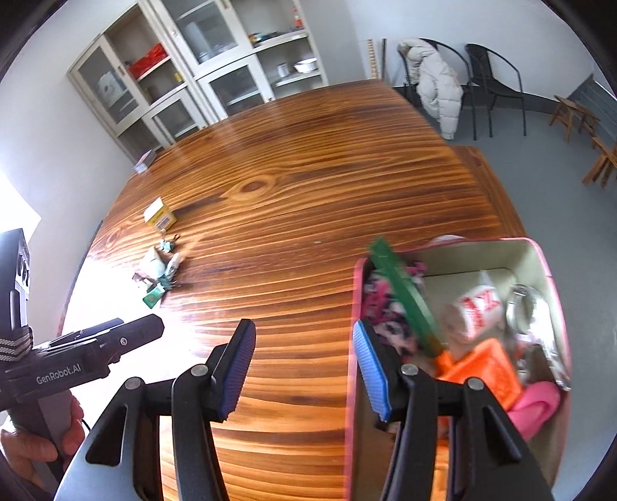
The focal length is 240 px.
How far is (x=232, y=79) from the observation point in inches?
45.30

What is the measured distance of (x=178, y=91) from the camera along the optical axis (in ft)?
3.547

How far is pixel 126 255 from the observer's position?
15.91 inches

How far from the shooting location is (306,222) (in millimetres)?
289

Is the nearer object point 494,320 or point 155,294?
point 494,320

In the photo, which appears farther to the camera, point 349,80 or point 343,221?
point 349,80

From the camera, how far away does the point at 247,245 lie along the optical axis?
11.77 inches

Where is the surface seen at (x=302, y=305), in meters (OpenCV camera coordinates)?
(0.000, 0.040, 0.233)

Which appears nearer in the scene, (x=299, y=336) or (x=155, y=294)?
(x=299, y=336)

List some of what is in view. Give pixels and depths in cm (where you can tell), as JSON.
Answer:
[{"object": "red-lettered white pack", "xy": [474, 308], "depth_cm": 14.4}, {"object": "pink container", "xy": [540, 247]}, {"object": "patterned cloth", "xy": [382, 308], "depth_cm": 16.8}, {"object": "blurred green strip", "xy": [405, 297], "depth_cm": 14.7}, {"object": "pale coat", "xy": [440, 89], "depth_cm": 99.4}]

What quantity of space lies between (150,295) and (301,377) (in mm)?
249

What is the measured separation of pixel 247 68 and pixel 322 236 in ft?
4.922

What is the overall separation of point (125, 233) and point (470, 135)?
2.077 m

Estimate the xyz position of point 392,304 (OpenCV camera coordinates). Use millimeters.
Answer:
(67, 30, 166)

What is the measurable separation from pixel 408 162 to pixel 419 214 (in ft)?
0.335

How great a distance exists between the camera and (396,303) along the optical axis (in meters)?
0.166

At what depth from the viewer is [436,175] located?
0.267 m

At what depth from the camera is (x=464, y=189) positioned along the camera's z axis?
0.243m
